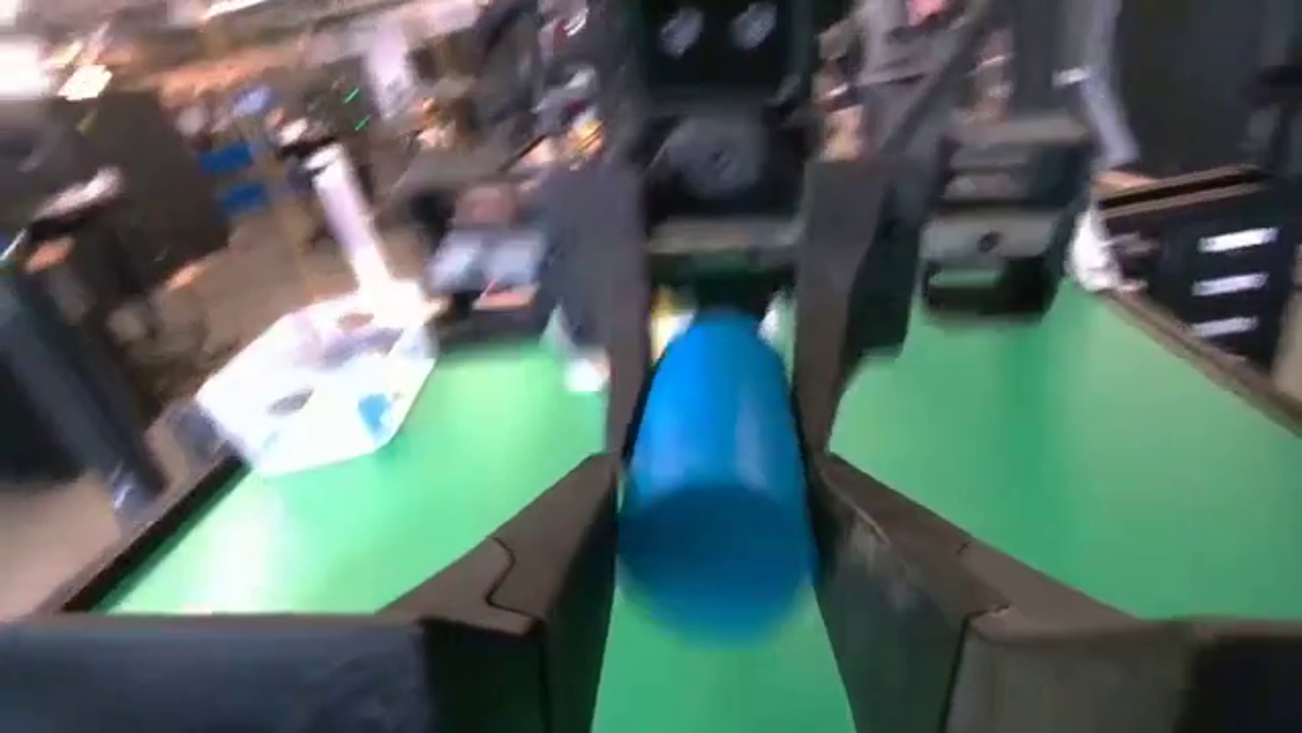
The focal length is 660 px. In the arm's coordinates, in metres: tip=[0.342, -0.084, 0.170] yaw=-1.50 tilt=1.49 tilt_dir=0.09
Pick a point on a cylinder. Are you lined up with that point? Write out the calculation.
Cylinder: pixel (700, 469)
Where the gripper would land if lowered vertically: (716, 488)
Gap right in the image ≈ -0.001 m
Gap up in the image ≈ -0.016 m, ignoring height (the point only appears above the landing spot because of the viewpoint)
Image right, in the arm's axes = (cos(yaw), sin(yaw)) = (cos(-1.50), sin(-1.50)) = (0.071, -0.997)
Image up, in the arm's axes = (-sin(yaw), cos(yaw)) = (0.997, 0.071)
Move = gap right · image right + gap up · image up = -0.001 · (0.071, -0.997) + (-0.016) · (0.997, 0.071) = (-0.016, 0.000) m
Goal = tip + move = (0.342, -0.084) + (-0.016, 0.000) = (0.326, -0.084) m
Distance to move = √((-0.016)² + 0.000²) = 0.016 m
Lined up (within 0.02 m)? 0.016 < 0.02, so yes
